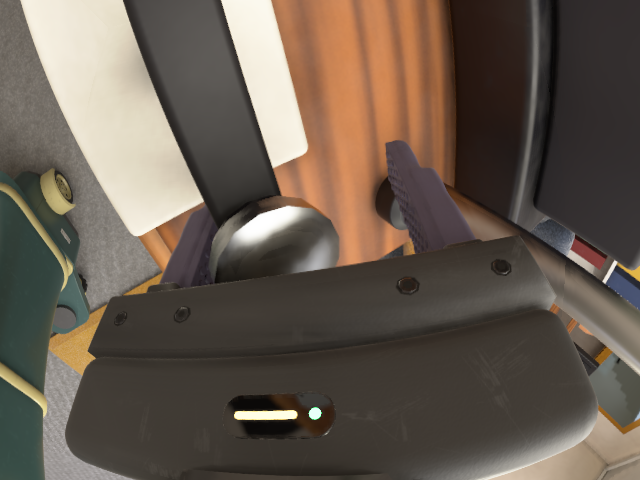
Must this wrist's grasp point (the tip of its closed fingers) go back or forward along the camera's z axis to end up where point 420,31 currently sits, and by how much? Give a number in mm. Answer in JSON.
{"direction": "forward", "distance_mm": 39}

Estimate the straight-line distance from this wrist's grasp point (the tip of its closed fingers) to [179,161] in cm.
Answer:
7.0

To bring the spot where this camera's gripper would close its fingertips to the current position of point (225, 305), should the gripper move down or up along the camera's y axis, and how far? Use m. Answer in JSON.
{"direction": "down", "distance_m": 0.047}

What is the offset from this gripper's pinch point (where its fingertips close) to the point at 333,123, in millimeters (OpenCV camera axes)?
(13, -45, 49)

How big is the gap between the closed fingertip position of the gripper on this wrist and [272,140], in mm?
40

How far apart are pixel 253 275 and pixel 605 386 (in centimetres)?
349.0

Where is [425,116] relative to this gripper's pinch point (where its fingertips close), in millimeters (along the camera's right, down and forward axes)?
(91, -69, 85)

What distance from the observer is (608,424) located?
203.0 centimetres

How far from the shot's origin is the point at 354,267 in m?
0.067

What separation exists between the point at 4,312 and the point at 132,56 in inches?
26.06

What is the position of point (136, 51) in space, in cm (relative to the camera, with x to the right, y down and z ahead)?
(-8.5, -8.7, 10.9)

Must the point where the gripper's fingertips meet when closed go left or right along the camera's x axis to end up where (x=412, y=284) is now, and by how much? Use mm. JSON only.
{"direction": "right", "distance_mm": 22}

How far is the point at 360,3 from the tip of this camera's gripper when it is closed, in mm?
122

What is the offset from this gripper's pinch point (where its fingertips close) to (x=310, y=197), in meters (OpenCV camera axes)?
(-0.003, 0.002, 0.071)

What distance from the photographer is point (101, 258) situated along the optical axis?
100.4 centimetres

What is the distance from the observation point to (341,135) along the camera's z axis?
8.10 inches

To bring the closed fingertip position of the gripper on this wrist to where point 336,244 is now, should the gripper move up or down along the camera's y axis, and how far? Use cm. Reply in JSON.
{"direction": "down", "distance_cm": 3.4}

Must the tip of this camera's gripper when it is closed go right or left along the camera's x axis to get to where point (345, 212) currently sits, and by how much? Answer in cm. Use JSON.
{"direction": "right", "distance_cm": 2.4}

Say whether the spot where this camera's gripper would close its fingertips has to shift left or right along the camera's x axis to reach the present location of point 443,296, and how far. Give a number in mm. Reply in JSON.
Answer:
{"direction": "right", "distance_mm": 28}

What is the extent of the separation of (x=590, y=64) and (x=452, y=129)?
0.142 m
